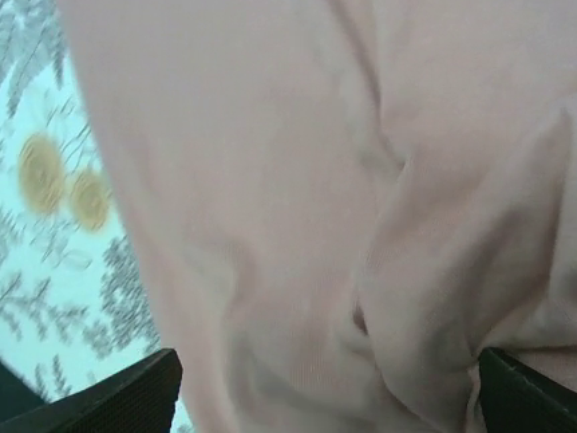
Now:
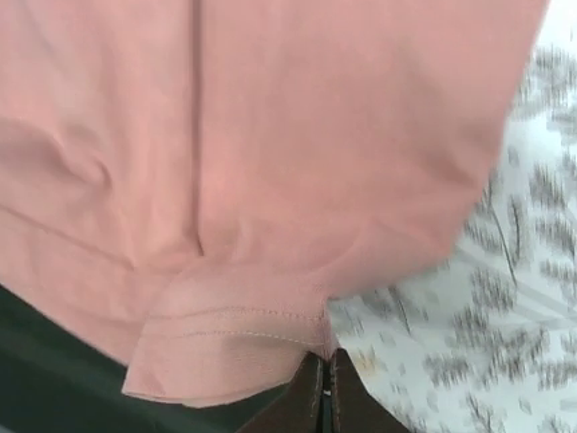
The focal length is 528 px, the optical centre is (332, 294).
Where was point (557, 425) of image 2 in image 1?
out of view
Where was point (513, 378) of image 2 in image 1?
out of view
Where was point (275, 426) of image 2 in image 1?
on the gripper
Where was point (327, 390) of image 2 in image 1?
on the gripper
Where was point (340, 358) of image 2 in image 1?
on the gripper
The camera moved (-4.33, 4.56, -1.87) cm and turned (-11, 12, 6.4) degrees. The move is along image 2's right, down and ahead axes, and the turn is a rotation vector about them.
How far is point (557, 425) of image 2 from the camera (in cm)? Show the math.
Same point in image 1: out of view, so can't triangulate
Estimated depth ≈ 21.0 cm
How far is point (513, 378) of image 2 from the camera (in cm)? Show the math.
Same point in image 1: out of view, so can't triangulate
Estimated depth ≈ 20.9 cm
